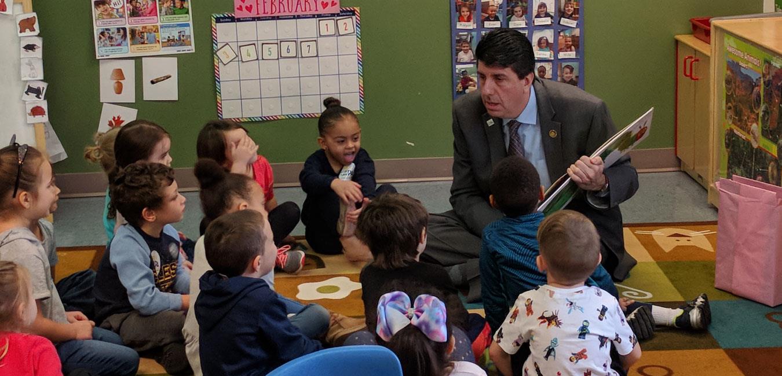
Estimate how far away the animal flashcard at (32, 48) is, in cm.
414.5
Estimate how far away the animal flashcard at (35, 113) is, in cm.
416.0
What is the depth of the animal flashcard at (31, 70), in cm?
415.2
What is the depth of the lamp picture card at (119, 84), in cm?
446.1
